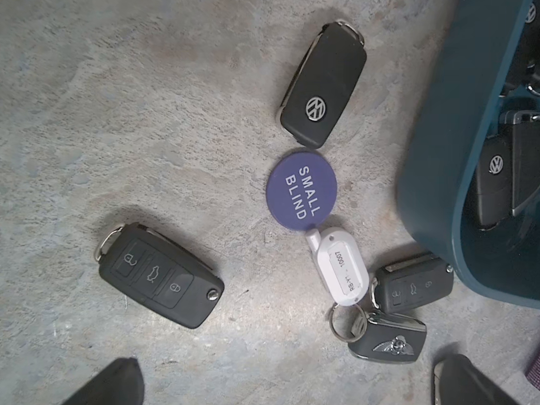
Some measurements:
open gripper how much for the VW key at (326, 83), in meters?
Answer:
0.034 m.
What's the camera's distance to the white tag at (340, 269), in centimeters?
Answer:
21.3 cm.
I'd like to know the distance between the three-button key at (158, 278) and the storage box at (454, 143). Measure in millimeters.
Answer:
174 mm.
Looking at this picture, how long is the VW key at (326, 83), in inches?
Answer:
2.7 in.
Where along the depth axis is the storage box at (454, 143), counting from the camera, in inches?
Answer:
7.2 in.
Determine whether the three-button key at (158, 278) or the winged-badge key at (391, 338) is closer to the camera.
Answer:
The three-button key.
